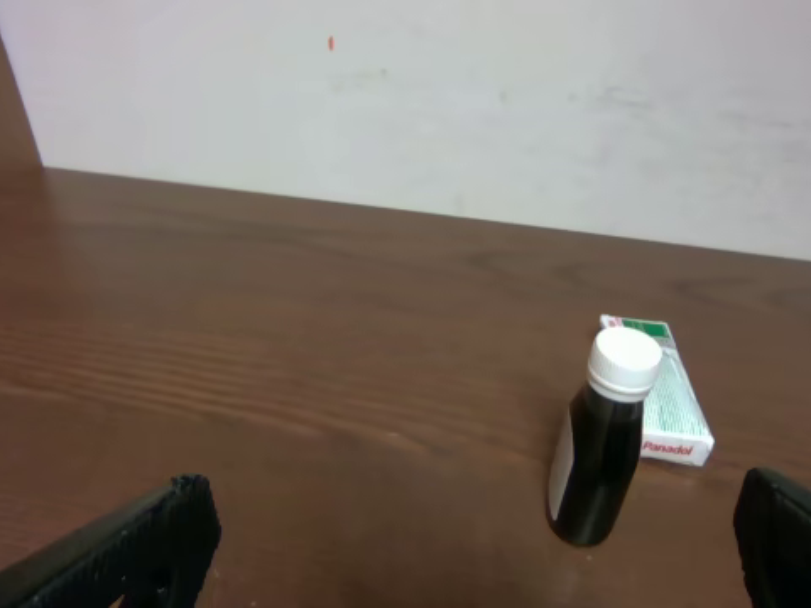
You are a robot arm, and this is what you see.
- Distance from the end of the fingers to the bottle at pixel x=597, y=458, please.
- Approximately 16.8 cm.
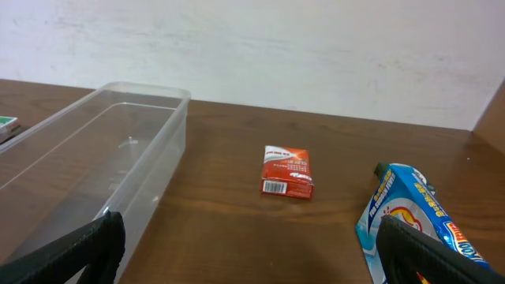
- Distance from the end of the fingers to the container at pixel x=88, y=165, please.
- Approximately 34.1 cm.
